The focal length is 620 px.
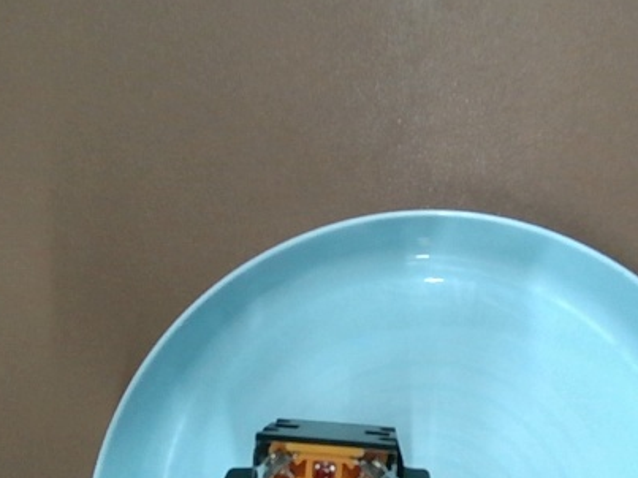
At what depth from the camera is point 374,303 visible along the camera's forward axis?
0.563ft

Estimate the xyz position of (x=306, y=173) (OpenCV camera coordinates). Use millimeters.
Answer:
(-3, -19, 185)

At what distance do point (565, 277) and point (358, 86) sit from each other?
0.082 m

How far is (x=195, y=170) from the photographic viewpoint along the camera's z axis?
0.189 meters

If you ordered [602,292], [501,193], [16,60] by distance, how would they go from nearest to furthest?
[602,292]
[501,193]
[16,60]

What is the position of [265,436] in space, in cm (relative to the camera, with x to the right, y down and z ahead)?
(-1.3, 4.8, 14.7)

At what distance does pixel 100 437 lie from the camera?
0.602ft

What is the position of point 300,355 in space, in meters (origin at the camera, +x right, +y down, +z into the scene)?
(-0.005, 0.033, 0.173)

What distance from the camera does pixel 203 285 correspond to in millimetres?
185

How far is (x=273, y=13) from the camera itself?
192mm

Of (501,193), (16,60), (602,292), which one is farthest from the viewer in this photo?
(16,60)

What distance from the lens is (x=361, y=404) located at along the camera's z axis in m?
0.171

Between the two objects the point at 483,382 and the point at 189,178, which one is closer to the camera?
the point at 483,382

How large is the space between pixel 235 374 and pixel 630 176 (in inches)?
5.03

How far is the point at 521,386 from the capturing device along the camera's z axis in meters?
0.166

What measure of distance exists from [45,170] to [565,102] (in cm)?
15.7

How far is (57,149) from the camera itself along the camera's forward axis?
195 mm

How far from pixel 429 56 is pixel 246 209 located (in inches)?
2.80

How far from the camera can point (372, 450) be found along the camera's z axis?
14.2 centimetres

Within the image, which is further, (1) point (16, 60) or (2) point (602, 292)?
(1) point (16, 60)

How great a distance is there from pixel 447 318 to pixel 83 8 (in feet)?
0.475

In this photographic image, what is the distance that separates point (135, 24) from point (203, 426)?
122 millimetres
